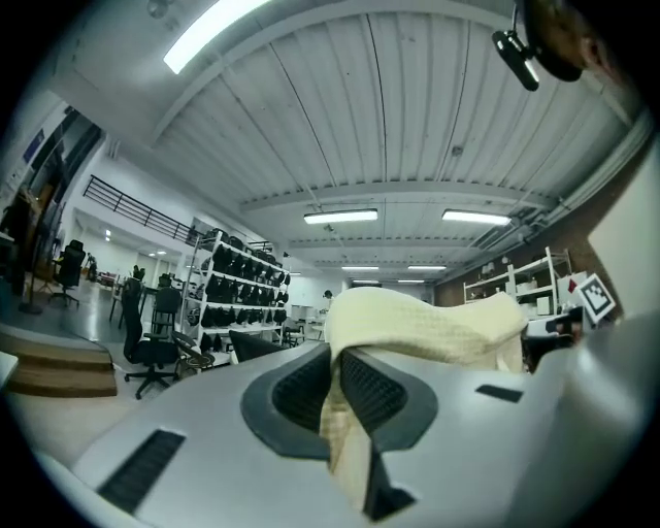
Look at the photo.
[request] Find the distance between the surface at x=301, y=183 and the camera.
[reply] The surface at x=301, y=183 sits about 2.178 m away.
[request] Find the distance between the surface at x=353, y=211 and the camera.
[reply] The surface at x=353, y=211 sits about 2.238 m away.
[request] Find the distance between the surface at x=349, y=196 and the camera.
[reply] The surface at x=349, y=196 sits about 2.134 m away.
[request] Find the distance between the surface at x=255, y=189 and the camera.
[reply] The surface at x=255, y=189 sits about 2.328 m away.
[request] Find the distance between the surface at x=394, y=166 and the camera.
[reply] The surface at x=394, y=166 sits about 1.716 m away.
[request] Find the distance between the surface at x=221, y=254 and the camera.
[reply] The surface at x=221, y=254 sits about 1.895 m away.
